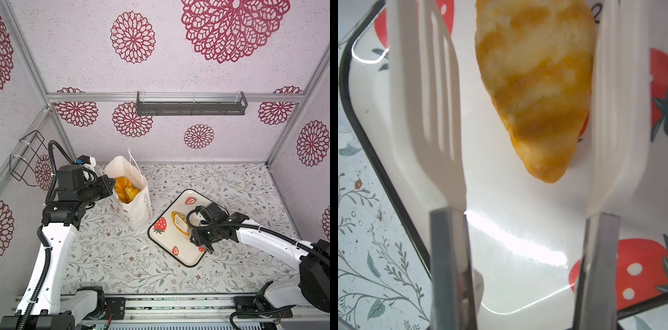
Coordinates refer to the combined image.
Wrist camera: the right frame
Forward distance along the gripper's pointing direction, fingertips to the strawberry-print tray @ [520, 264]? about 6.4 cm
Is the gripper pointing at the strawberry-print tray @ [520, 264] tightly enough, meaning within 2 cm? nope
